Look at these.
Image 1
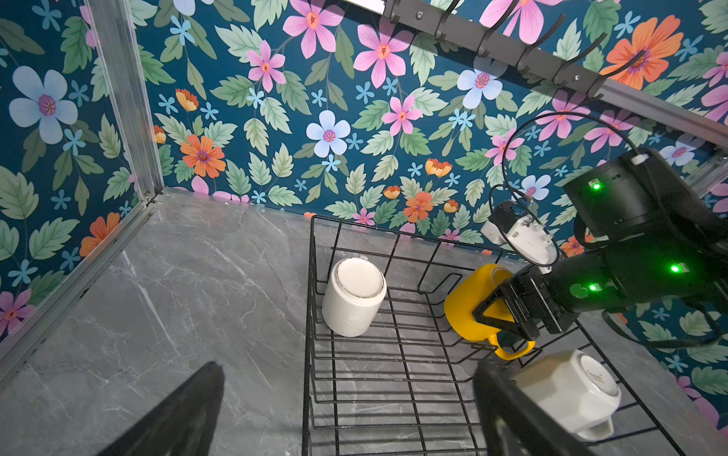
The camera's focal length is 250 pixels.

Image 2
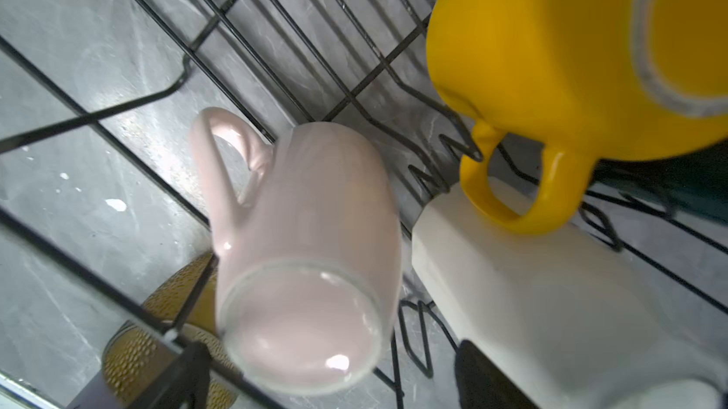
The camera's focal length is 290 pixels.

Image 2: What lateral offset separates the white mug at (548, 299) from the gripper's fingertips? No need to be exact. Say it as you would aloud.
Right: eight centimetres
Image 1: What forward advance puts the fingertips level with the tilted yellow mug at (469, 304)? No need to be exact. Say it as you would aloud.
Twenty-one centimetres
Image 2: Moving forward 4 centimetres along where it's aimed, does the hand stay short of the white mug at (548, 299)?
Nope
